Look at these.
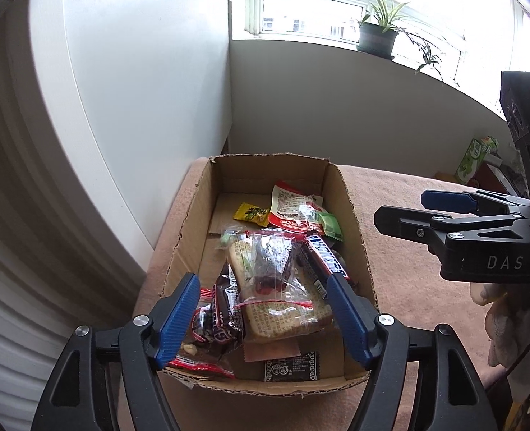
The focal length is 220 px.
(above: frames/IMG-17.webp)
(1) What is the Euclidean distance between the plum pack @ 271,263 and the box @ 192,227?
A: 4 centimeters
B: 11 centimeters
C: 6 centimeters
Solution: B
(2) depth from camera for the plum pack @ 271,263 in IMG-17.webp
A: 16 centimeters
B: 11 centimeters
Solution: A
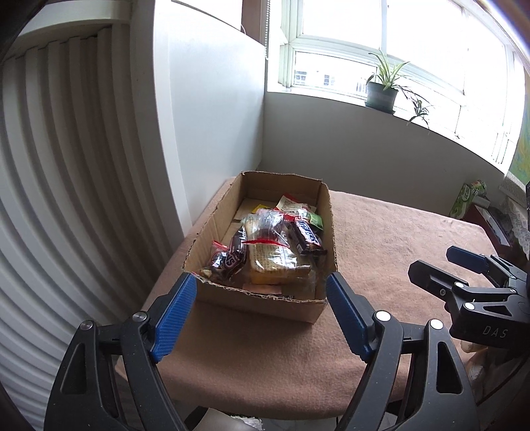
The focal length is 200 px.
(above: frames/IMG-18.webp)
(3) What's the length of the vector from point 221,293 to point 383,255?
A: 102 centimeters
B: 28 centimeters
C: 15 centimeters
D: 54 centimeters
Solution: B
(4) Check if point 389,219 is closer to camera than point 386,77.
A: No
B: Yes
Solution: B
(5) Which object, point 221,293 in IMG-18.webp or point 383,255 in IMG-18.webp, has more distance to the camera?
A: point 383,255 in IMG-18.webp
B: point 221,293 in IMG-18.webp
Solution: A
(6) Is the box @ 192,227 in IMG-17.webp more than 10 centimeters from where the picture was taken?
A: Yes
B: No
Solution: A
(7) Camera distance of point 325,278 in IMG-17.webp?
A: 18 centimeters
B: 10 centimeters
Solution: A
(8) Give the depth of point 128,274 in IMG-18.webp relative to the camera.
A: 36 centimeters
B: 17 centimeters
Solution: A
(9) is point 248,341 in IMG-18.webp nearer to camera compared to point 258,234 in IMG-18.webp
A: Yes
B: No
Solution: A
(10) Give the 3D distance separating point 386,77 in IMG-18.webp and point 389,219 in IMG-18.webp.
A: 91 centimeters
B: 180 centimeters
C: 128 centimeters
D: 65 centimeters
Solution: D
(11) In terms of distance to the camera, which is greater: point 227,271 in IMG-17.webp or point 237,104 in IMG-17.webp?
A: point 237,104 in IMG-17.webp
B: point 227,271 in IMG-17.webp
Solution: A
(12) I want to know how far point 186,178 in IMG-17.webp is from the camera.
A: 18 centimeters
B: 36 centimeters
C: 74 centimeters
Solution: B
